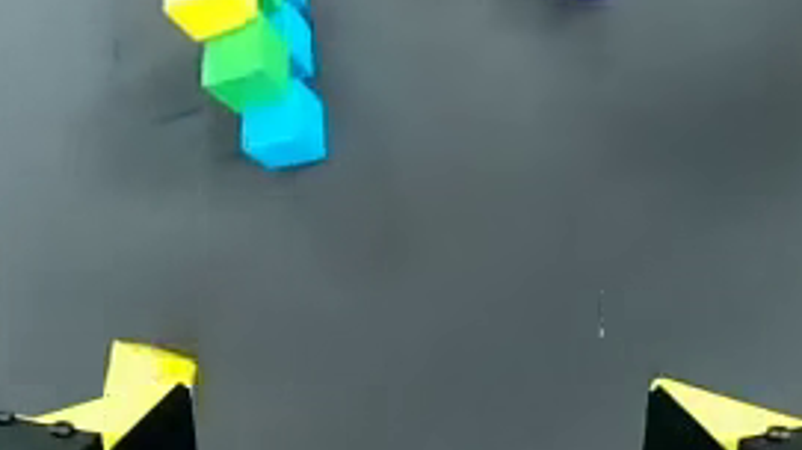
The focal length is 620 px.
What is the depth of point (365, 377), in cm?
26.3
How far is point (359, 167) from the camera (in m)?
0.294
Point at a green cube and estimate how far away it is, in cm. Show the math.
Position in the image: (247, 60)
Edge pixels: (229, 34), (265, 105)
Span in pixels = √((265 − 229)² + (105 − 34)²) = 80 px
Real span ≈ 3.6 cm
Distance = focal length × real span / span in pixels = 620 × 3.6 / 80 = 27.9 cm
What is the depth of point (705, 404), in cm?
9.1
